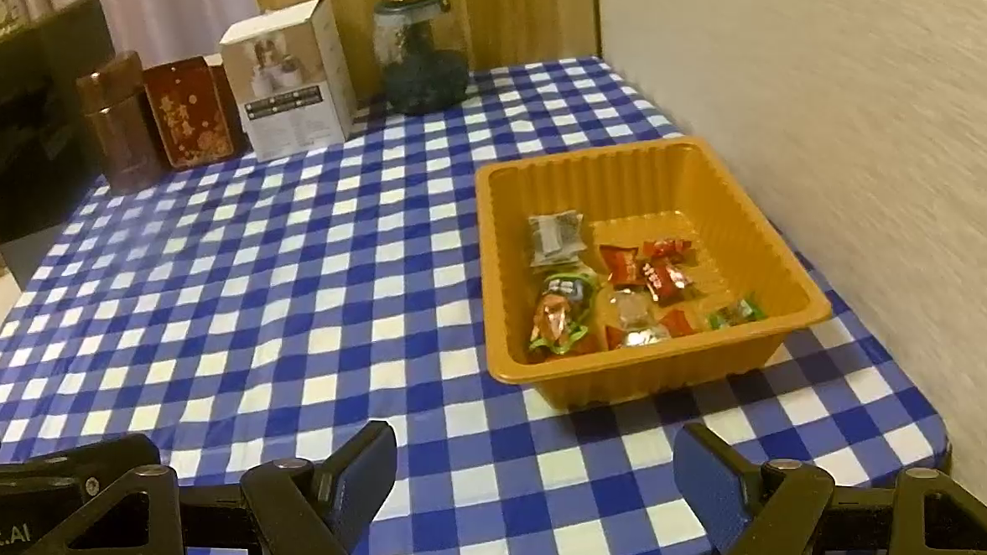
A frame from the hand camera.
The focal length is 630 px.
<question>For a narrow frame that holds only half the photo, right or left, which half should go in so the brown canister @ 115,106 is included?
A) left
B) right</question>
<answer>A) left</answer>
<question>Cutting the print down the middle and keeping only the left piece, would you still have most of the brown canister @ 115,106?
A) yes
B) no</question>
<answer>A) yes</answer>
